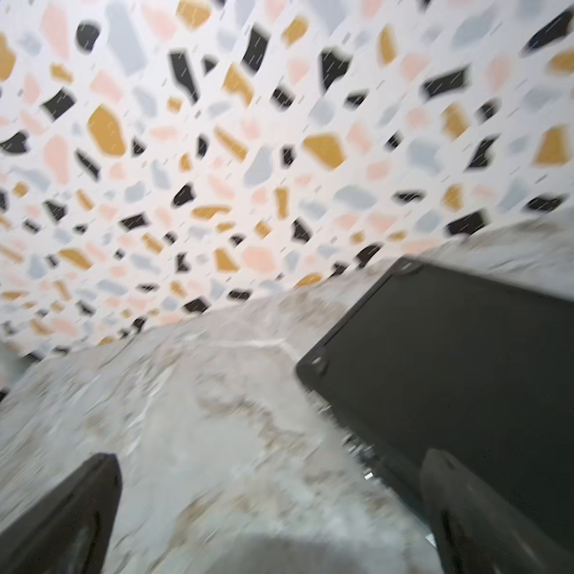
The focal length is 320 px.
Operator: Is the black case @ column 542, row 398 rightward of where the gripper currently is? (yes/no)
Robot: Yes.
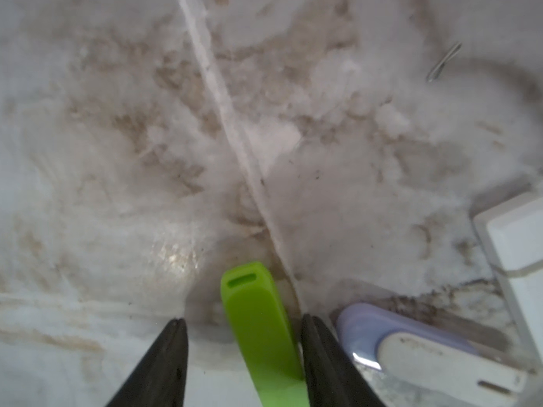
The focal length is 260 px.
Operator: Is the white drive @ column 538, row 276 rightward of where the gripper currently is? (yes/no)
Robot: Yes.
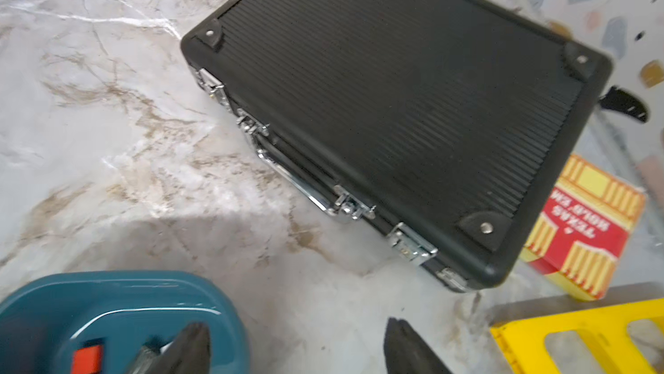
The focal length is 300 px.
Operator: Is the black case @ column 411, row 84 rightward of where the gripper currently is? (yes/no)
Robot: Yes.
